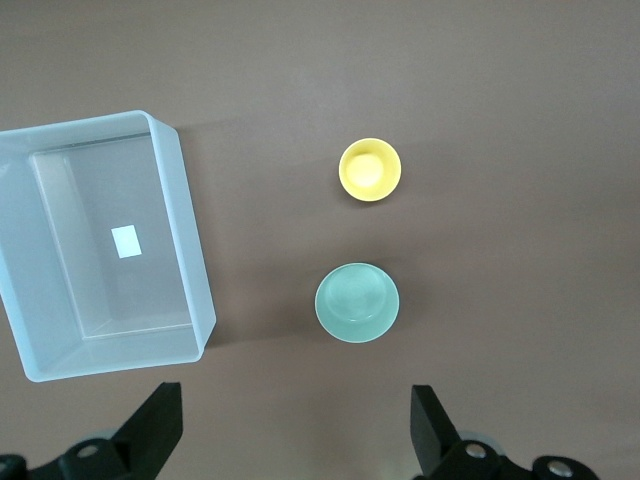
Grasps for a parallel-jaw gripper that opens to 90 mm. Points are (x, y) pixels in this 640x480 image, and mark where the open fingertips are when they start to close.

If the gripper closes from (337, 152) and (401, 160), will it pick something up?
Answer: Yes

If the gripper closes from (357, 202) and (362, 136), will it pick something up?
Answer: Yes

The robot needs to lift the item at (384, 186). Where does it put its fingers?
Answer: [[361, 202], [374, 137]]

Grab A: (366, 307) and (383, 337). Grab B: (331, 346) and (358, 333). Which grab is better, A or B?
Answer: A

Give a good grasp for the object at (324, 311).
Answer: [[355, 311], [367, 346]]

